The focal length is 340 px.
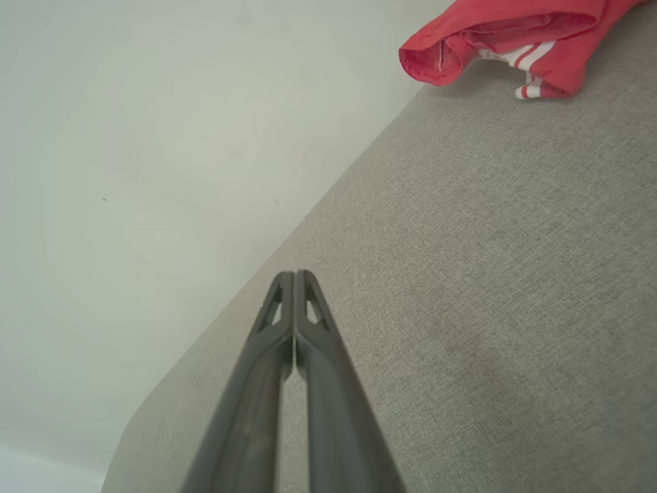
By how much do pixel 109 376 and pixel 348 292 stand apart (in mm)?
783

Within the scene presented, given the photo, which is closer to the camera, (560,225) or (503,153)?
(560,225)

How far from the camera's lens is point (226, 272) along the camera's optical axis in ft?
2.246

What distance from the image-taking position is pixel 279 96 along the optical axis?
562 mm

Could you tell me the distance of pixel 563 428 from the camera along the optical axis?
13.2 centimetres

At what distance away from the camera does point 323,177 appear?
2.058ft

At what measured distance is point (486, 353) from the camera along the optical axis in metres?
0.171

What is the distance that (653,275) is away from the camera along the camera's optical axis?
0.463ft

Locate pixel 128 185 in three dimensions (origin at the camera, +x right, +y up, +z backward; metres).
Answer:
(-0.357, 0.110, -0.584)

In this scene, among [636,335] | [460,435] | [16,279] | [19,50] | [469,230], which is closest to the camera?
[636,335]

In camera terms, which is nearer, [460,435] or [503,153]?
[460,435]

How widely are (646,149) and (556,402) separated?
13.3cm

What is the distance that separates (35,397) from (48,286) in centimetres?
36.6

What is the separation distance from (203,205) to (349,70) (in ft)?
1.113

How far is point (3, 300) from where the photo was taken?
0.642 m

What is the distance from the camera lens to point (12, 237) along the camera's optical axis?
1.942ft

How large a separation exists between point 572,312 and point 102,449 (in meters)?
1.186

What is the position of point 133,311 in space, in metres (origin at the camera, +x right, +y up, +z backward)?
(-0.426, -0.141, -0.695)

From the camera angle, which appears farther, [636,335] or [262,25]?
[262,25]

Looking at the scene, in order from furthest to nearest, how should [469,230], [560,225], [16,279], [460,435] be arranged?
[16,279], [469,230], [560,225], [460,435]

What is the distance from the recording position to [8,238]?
0.592 m

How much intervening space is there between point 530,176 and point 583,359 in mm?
117

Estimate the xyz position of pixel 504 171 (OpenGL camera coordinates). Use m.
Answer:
(0.116, 0.049, -0.233)
